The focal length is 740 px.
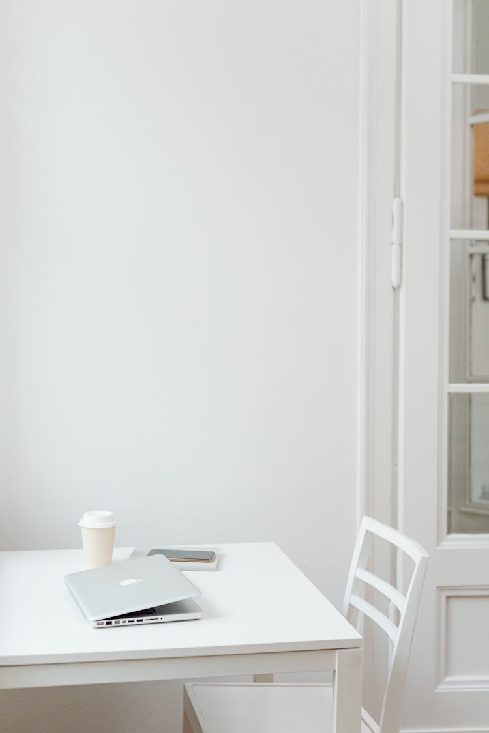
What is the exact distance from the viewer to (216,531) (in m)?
2.10

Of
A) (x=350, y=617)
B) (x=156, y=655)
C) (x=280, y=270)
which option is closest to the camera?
(x=156, y=655)

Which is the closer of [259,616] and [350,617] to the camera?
[259,616]

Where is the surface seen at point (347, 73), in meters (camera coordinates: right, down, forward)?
(0.30, -0.84, 2.12)

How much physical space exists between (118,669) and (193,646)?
12 cm

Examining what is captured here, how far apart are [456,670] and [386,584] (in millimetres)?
739

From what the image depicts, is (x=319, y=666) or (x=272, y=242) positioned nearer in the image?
(x=319, y=666)

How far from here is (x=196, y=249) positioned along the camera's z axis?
2.08 m

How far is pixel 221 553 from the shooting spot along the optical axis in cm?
181

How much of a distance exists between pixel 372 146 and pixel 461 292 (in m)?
0.49

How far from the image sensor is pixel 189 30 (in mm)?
2062

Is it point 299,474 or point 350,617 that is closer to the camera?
point 350,617

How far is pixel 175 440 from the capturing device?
208cm

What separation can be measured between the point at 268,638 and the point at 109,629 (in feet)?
0.91

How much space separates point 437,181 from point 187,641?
1487mm

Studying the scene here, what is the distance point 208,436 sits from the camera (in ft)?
6.86

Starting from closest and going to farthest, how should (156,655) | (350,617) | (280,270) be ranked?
(156,655) < (350,617) < (280,270)

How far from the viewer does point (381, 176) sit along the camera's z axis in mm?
2121

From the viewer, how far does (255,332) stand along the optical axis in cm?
211

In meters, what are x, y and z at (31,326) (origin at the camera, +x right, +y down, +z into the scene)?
(-0.58, -0.11, 2.03)

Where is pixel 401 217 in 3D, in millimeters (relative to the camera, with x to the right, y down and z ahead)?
(450, -429, 2133)

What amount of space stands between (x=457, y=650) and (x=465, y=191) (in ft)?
4.38

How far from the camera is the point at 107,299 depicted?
2049 mm
